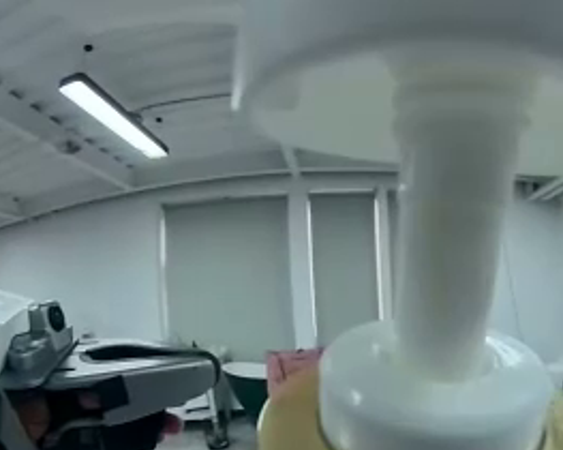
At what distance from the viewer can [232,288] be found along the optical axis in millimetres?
3785

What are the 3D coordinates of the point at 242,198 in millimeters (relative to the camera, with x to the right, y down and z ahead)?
(-433, -303, 3986)

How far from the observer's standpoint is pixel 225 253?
3.90 metres

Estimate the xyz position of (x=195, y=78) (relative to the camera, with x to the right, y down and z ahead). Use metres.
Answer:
(-0.635, -1.037, 2.490)

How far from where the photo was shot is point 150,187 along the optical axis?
12.814ft

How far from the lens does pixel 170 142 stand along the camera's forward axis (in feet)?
11.15

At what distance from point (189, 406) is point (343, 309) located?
75.25 inches

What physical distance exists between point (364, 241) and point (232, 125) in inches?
70.46

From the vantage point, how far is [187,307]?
12.617 feet

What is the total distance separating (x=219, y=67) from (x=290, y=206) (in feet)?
5.80

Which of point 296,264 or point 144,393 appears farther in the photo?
point 296,264

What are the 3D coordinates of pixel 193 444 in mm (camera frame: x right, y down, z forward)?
(-975, 1921, 2718)

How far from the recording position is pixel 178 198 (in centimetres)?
407.8

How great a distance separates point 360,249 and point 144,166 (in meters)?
2.58

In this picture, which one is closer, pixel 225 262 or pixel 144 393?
pixel 144 393

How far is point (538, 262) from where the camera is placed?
3.03 metres

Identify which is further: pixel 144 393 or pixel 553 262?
pixel 553 262

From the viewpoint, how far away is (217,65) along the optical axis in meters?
2.37

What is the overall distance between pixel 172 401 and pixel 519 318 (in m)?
3.98

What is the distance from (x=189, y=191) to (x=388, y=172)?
2.26 metres

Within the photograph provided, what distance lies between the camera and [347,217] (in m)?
3.76
